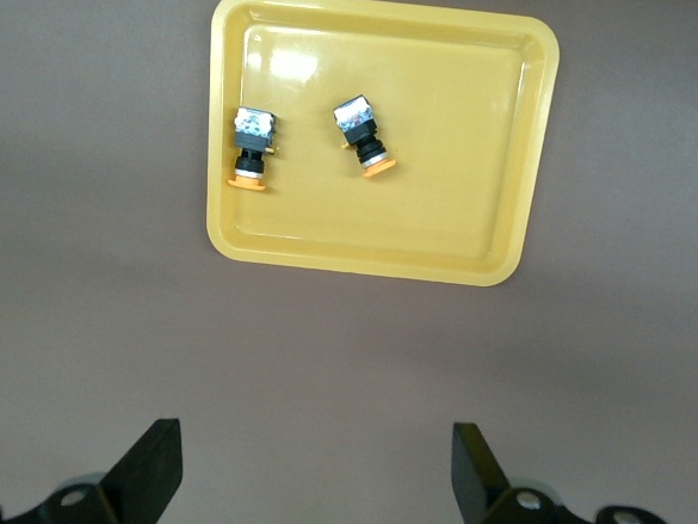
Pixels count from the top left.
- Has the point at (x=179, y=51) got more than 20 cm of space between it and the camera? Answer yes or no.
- yes
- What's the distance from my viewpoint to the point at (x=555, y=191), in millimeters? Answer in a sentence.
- Measured from the camera, the point at (x=555, y=191) is 494 mm away.
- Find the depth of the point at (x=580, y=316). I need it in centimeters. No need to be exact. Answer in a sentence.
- The camera is separated from the point at (x=580, y=316) by 53 cm.
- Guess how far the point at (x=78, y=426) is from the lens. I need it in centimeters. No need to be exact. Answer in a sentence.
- From where the picture was taken, the point at (x=78, y=426) is about 59 cm away.
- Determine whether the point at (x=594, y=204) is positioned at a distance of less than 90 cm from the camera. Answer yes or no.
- yes
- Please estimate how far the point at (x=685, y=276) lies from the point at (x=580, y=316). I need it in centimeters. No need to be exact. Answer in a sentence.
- A straight line from the point at (x=685, y=276) to the point at (x=580, y=316) would be 12 cm long.
